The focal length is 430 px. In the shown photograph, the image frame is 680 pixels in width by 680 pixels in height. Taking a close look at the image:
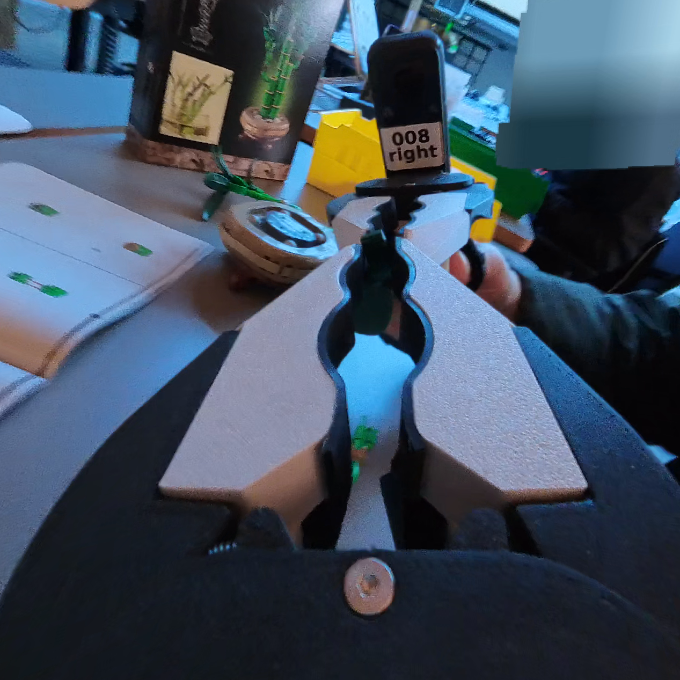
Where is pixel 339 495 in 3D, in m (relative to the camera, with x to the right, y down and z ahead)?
(0.002, 0.080, 0.247)

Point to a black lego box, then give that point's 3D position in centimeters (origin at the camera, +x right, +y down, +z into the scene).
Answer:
(229,26), at (-11.3, -32.9, 42.3)

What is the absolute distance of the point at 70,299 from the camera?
272mm

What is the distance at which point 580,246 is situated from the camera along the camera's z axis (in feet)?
3.310

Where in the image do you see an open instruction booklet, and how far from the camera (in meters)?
(34, 271), 0.282 meters

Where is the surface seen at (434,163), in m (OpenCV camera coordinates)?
(0.065, -0.120, 0.272)

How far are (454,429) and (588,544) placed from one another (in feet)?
0.079

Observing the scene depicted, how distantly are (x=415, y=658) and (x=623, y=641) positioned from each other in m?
0.022

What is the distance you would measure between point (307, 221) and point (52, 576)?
35.0 centimetres

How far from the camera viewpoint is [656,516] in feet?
0.197

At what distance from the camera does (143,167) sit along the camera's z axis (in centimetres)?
46.6

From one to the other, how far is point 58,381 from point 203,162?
1.167 feet

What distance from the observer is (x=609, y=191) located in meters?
0.950

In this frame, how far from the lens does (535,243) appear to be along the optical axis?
105.6 centimetres

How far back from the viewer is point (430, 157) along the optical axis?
26.8 centimetres

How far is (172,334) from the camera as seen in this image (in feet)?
0.975
